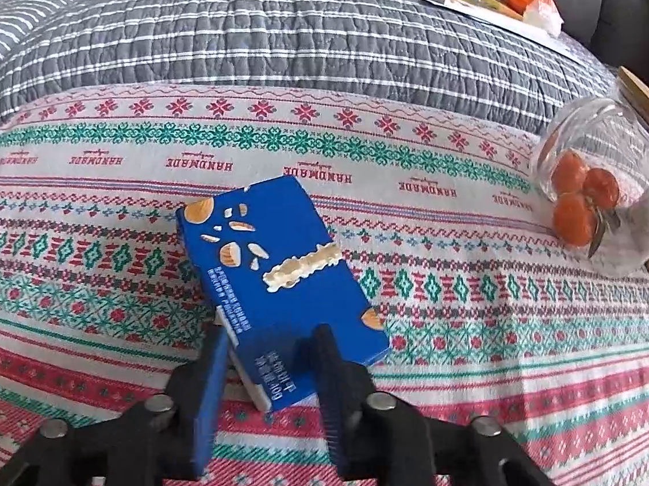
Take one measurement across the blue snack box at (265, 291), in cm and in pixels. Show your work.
True size ≈ 5.7 cm
Endpoints: (218, 315), (341, 255)
Apparent size = √((341 - 218)² + (315 - 255)²) = 137 px
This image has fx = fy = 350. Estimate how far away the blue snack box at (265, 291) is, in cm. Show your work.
Distance = focal length × true size / apparent size = 350 × 5.7 / 137 = 14.6 cm
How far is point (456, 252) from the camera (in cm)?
18.4
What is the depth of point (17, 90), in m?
0.26
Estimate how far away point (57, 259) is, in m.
0.17
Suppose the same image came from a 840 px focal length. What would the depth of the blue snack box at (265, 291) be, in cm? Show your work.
Distance = focal length × true size / apparent size = 840 × 5.7 / 137 = 34.9 cm
